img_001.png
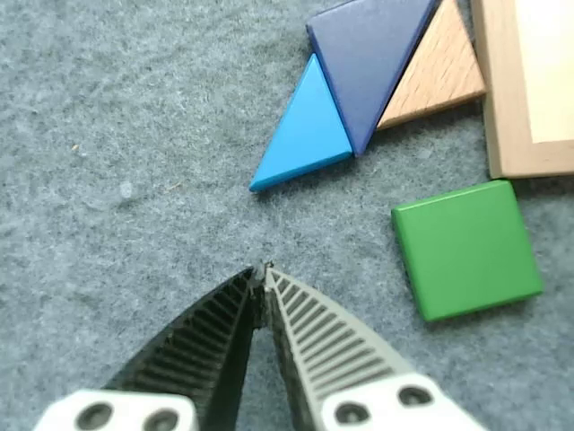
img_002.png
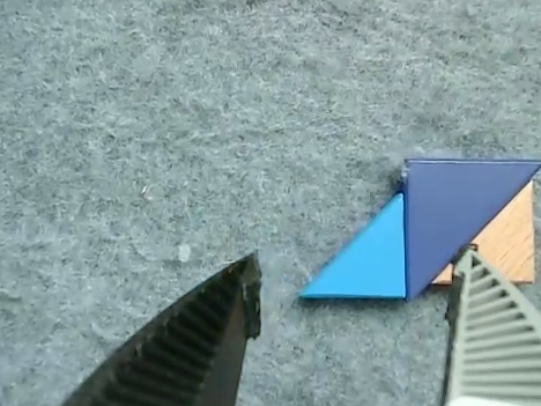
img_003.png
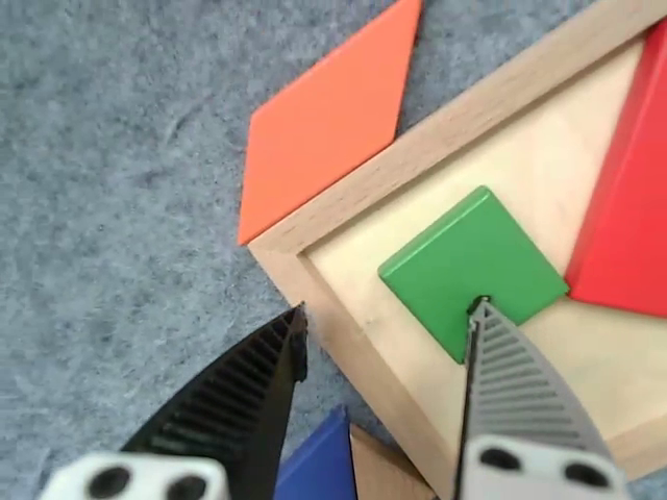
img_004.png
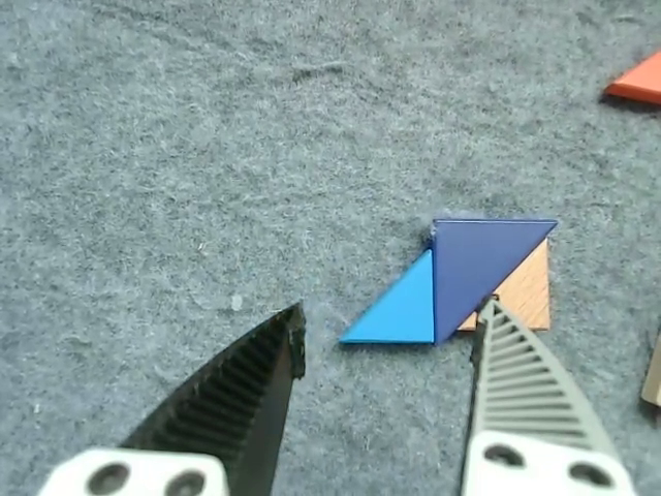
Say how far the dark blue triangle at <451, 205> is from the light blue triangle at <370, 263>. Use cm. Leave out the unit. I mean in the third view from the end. 3.3
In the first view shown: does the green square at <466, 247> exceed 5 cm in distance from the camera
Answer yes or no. Yes
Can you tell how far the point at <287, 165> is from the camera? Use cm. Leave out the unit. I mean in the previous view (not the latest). 11.7
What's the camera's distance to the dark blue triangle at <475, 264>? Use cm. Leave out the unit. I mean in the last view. 17.2
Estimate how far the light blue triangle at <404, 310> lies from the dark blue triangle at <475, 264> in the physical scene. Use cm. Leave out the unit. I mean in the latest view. 3.2
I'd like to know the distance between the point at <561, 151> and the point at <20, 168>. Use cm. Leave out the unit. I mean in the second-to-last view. 14.4
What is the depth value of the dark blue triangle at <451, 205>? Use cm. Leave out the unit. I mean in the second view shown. 17.1
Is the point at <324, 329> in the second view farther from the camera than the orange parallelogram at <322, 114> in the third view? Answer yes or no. Yes
